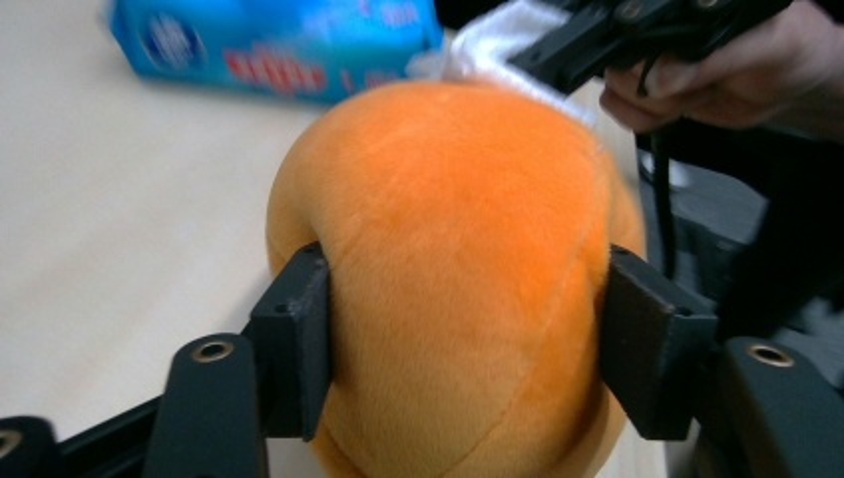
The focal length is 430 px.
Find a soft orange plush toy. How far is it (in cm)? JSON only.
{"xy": [454, 192], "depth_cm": 8.1}
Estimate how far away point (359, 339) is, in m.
0.081
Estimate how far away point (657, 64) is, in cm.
15.3
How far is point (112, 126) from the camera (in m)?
0.248
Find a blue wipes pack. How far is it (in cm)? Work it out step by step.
Pixel: (315, 50)
Edge pixels: (124, 50), (436, 50)
Size in pixels = 436 - 124 = 312 px
Actual size ~ 19.4 cm
Distance from the camera = focal length * actual size / size in pixels = 430 * 19.4 / 312 = 26.7 cm
